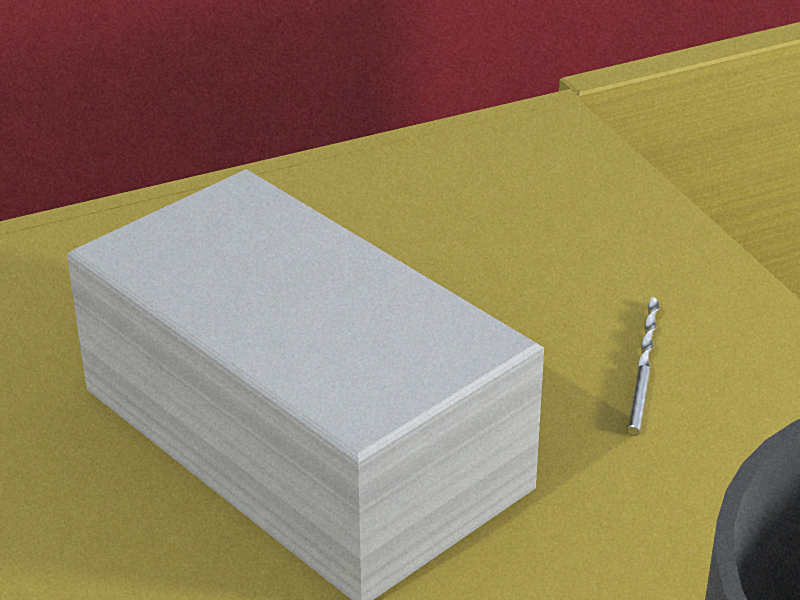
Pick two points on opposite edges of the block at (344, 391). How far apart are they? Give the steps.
Real span ≈ 12.3 cm
Edge pixels: (132, 223), (498, 513)
Apparent span = sqrt((498 - 132)^2 + (513 - 223)^2) = 467 px
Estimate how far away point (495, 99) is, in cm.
120.3
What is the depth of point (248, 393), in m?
0.393
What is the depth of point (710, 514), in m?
0.423
